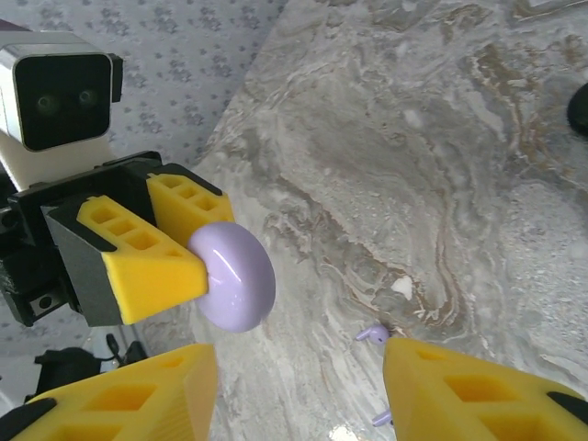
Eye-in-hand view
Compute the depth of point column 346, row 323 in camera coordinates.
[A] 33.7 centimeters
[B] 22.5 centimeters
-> [A]
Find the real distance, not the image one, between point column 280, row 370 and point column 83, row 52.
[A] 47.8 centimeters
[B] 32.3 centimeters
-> [B]
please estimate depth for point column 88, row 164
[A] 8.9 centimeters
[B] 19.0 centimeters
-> [B]
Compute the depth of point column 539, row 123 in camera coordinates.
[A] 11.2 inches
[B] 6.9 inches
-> [A]
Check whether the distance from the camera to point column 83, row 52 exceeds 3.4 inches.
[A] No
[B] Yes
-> [B]
